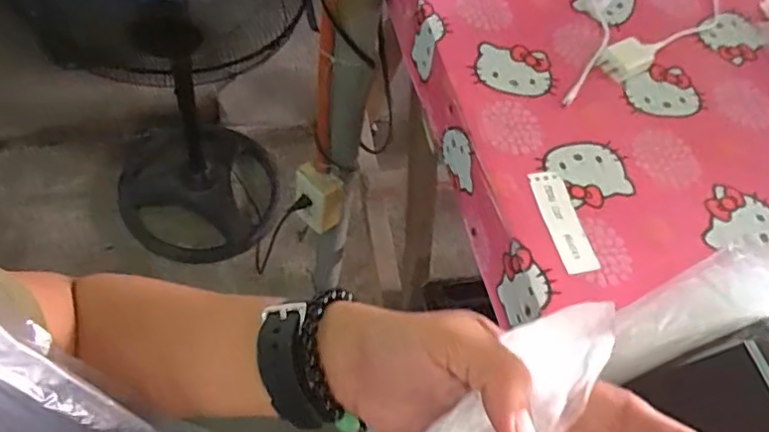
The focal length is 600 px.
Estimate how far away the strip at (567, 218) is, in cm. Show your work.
Edges: (539, 172), (584, 274)
Real size ≈ 10.0 cm
Apparent size = √((584 − 539)² + (274 − 172)²) = 111 px
Depth = focal length × real size / apparent size = 600 × 10.0 / 111 = 54.1 cm
